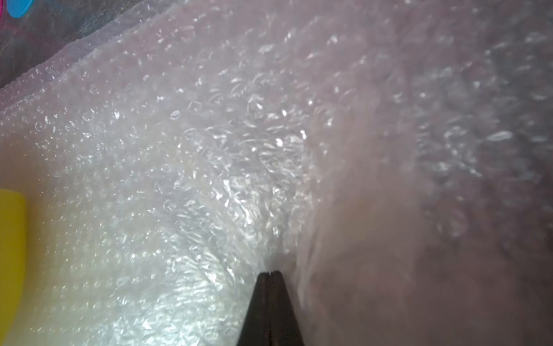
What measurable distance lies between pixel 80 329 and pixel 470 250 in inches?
8.08

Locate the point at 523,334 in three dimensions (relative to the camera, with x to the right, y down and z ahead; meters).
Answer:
(0.083, 0.051, 0.083)

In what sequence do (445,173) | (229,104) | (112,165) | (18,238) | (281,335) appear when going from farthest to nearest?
1. (18,238)
2. (112,165)
3. (229,104)
4. (445,173)
5. (281,335)

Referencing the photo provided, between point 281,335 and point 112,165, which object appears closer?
point 281,335

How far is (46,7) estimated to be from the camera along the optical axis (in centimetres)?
21.6

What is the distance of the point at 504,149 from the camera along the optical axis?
3.24 inches

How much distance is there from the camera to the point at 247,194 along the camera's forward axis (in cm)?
10.9

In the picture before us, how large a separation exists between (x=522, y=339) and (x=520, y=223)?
0.119 feet

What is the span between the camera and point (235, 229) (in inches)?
4.40

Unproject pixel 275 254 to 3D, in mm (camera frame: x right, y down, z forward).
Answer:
(-1, 36, 108)

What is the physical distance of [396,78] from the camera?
0.090 metres

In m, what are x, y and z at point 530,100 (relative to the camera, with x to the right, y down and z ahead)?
(0.088, -0.024, 0.081)

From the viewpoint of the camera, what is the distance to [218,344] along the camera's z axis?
115 millimetres

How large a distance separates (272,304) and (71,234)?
0.152 meters

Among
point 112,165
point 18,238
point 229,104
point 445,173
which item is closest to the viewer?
point 445,173

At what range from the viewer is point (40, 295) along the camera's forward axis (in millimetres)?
152

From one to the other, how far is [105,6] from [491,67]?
0.265 meters

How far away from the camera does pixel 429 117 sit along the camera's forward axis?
8.8 centimetres

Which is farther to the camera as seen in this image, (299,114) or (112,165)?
(112,165)

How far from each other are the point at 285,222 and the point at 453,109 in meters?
0.079

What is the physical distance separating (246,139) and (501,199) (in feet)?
0.326

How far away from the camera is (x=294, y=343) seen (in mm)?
63

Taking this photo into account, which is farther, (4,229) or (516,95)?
(4,229)
